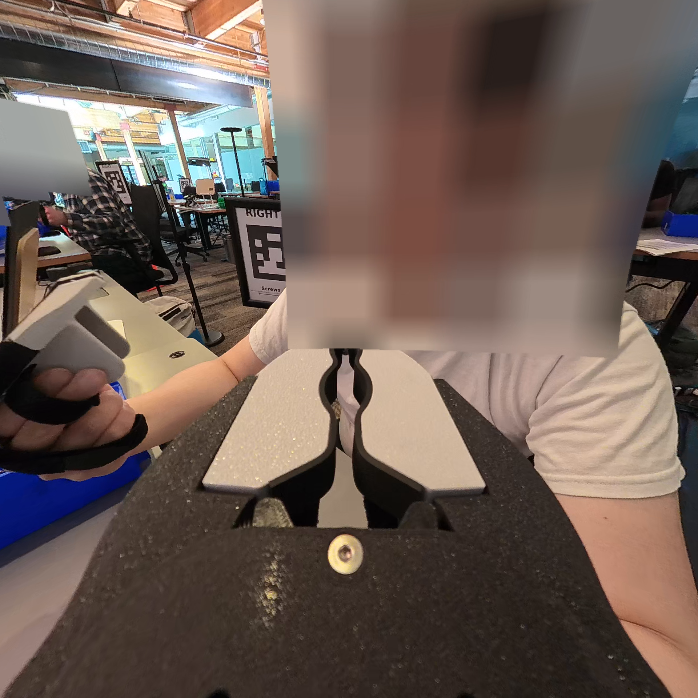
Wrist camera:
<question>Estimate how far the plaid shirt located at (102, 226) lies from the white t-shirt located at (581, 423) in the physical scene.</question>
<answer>The Euclidean distance from the white t-shirt located at (581, 423) to the plaid shirt located at (102, 226) measures 91.9 in.</answer>
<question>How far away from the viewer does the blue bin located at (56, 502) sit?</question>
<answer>From where the picture was taken, the blue bin located at (56, 502) is about 13.9 in away.</answer>
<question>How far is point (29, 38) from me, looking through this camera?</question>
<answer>The z-distance from the camera to point (29, 38) is 140.1 in.</answer>
